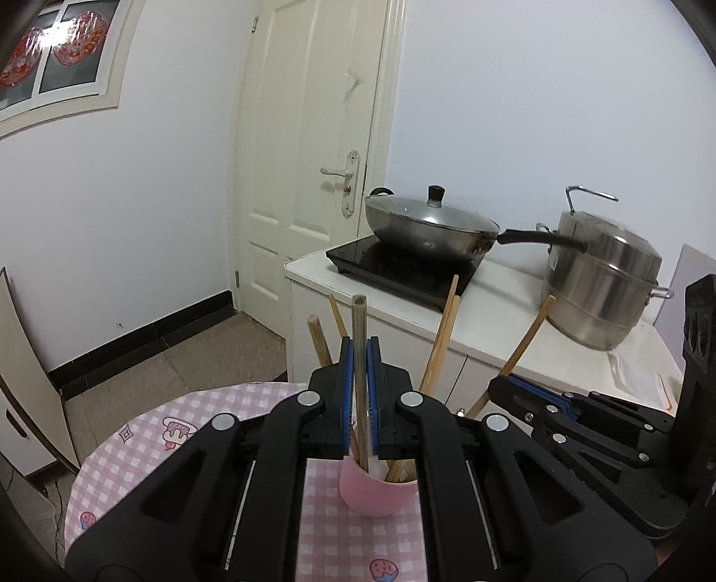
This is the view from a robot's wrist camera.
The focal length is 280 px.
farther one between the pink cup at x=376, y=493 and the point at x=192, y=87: the point at x=192, y=87
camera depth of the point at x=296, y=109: 1023mm
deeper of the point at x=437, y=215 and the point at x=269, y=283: the point at x=269, y=283
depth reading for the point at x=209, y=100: 1095mm
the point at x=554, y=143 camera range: 584mm
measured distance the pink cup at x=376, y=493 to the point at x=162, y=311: 1616mm
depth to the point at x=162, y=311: 1299mm
